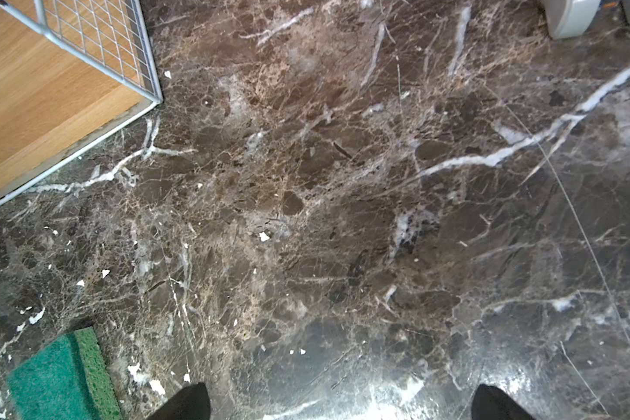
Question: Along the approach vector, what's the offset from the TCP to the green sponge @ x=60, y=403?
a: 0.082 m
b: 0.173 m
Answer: a

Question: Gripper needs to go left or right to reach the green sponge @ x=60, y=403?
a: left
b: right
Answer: a

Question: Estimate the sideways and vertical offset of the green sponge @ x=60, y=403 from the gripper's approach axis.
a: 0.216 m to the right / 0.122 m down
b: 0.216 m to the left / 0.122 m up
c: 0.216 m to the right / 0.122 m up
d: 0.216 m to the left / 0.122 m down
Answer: d

